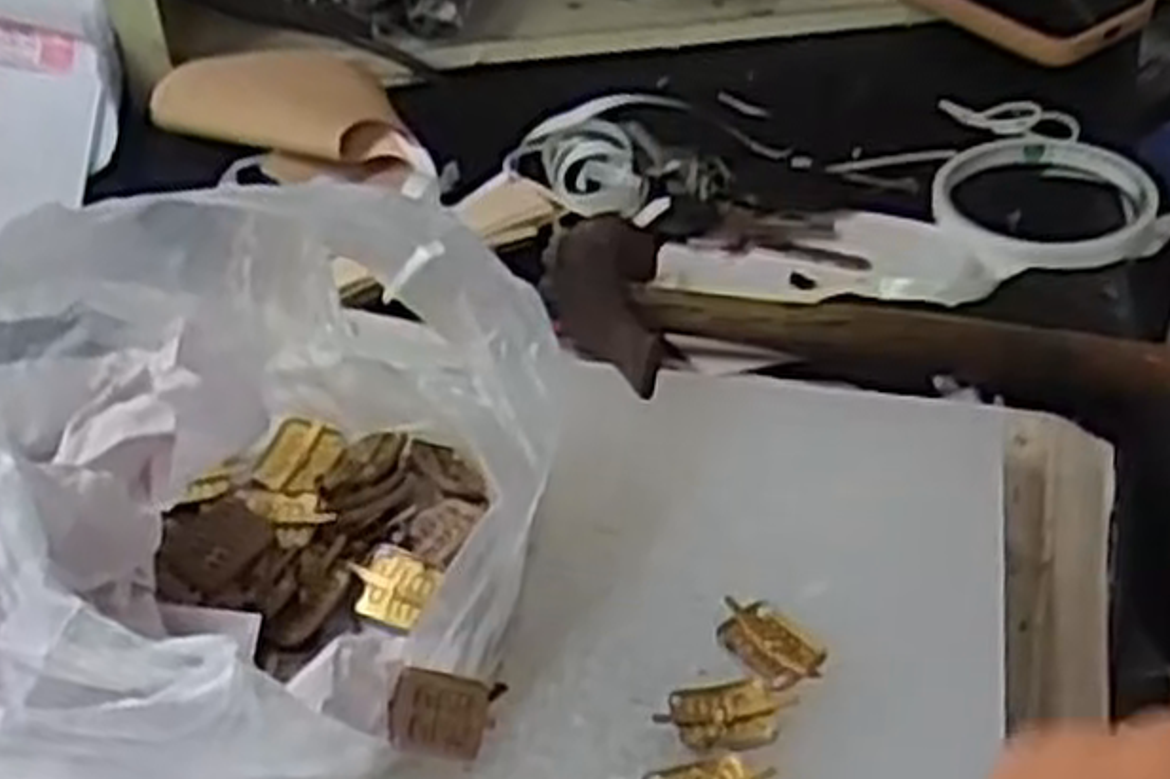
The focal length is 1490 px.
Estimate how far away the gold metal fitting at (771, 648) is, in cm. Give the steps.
Opposite edges: (725, 603), (822, 672)
Physical size ~ 2.9 cm
Apparent size = sqrt((822 - 725)**2 + (672 - 603)**2) = 119 px
Depth = focal length * physical size / apparent size = 1490 * 2.9 / 119 = 36.3 cm
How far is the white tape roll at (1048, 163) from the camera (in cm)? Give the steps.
Opposite edges: (931, 202), (1160, 202)
Physical size ~ 9.1 cm
Apparent size = 1160 - 931 = 229 px
Depth = focal length * physical size / apparent size = 1490 * 9.1 / 229 = 59.2 cm
